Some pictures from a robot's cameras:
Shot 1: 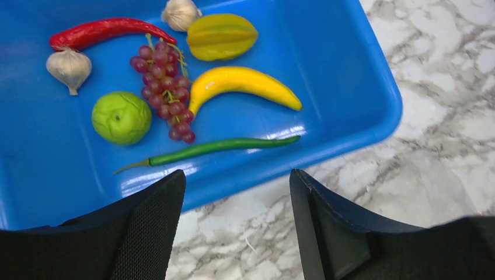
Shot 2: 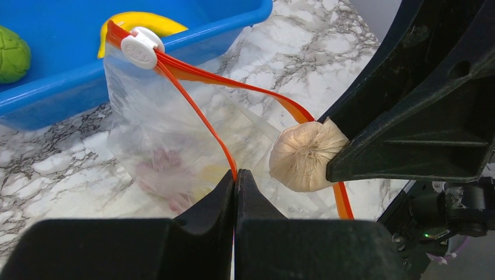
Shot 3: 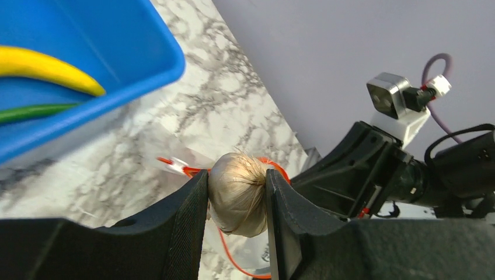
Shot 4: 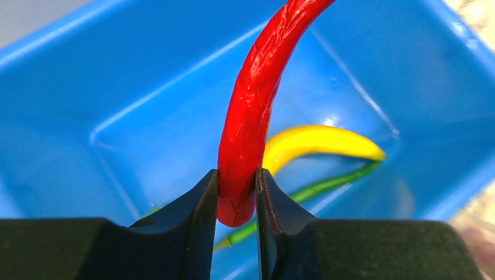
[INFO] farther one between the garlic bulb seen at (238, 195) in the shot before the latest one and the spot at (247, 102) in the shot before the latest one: the spot at (247, 102) in the shot before the latest one
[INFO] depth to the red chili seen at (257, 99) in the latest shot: 13 cm
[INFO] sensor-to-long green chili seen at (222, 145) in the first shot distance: 34 cm
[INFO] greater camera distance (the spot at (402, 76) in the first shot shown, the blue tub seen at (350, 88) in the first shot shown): the spot at (402, 76) in the first shot shown
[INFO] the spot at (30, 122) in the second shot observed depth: 29 cm
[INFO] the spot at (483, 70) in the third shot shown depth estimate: 56 cm
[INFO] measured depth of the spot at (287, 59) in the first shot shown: 39 cm
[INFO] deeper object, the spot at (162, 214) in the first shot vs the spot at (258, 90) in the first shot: the spot at (258, 90) in the first shot
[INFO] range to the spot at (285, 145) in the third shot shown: 75 cm
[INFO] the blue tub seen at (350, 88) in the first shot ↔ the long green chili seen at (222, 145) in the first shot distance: 18 cm
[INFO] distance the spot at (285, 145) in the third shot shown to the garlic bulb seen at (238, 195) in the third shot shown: 62 cm
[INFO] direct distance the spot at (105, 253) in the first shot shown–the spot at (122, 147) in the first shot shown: 30 cm
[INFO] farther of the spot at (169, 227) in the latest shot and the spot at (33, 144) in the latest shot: the spot at (33, 144) in the latest shot
